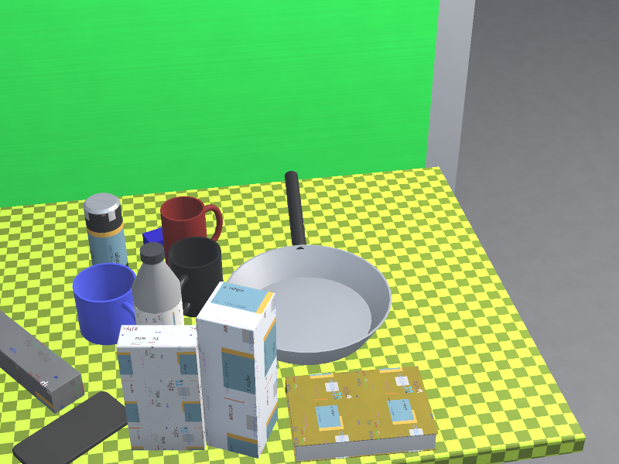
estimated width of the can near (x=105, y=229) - 0.05 m
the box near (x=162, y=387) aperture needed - 0.09 m
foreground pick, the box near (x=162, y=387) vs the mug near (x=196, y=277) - the box
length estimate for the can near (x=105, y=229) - 0.10 m
